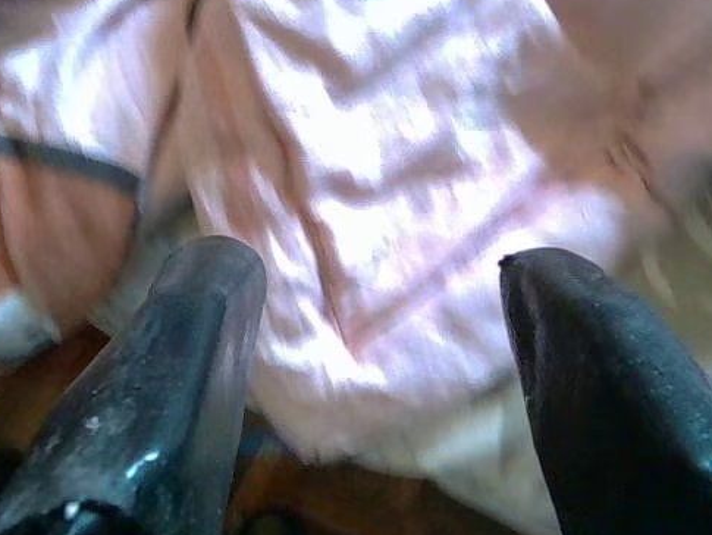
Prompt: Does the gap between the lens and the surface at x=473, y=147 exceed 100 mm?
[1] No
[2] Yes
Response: [2] Yes

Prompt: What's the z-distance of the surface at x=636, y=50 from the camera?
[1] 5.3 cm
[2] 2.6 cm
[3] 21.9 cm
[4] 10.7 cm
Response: [3] 21.9 cm

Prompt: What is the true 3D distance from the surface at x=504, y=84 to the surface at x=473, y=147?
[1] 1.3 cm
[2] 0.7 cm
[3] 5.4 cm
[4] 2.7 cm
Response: [4] 2.7 cm

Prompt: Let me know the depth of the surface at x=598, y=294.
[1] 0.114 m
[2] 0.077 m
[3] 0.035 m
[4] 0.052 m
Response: [2] 0.077 m

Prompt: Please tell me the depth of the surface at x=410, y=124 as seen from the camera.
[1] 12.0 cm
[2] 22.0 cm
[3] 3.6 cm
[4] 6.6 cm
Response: [2] 22.0 cm

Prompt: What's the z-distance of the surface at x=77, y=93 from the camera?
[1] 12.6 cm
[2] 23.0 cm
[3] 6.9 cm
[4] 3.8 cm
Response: [2] 23.0 cm

